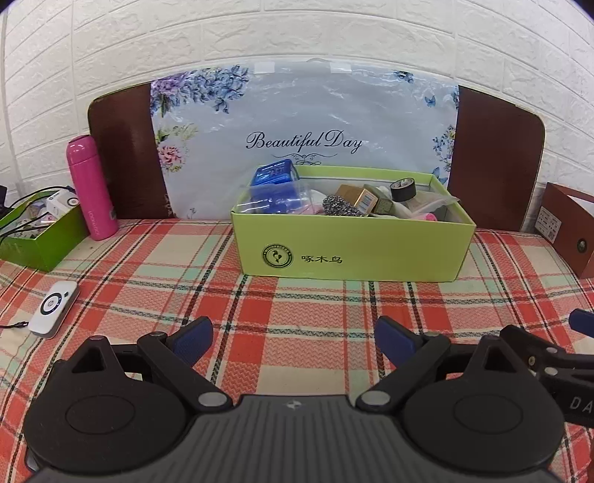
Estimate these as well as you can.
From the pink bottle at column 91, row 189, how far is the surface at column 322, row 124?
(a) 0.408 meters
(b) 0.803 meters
a
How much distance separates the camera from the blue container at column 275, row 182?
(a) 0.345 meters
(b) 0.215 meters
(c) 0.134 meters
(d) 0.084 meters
a
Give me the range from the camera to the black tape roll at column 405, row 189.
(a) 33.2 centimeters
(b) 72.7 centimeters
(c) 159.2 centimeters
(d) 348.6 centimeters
a
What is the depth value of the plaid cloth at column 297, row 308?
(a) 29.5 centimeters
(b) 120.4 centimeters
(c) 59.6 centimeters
a
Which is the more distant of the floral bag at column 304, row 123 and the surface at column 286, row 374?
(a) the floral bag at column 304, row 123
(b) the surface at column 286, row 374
a
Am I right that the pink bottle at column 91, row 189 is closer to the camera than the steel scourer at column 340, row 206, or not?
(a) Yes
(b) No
b
